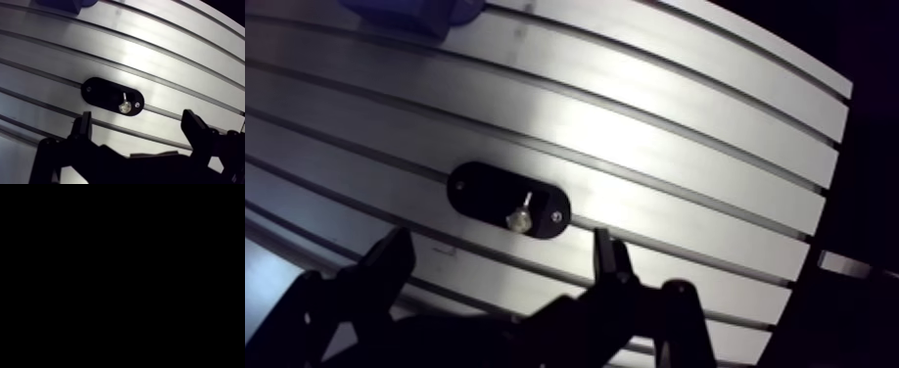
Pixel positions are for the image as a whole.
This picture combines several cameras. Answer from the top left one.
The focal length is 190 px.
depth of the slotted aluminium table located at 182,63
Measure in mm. 315 mm.
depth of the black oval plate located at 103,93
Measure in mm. 296 mm.
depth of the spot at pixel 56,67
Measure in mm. 291 mm.
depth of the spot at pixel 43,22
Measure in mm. 279 mm.
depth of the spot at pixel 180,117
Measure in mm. 334 mm.
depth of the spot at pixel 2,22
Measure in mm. 268 mm.
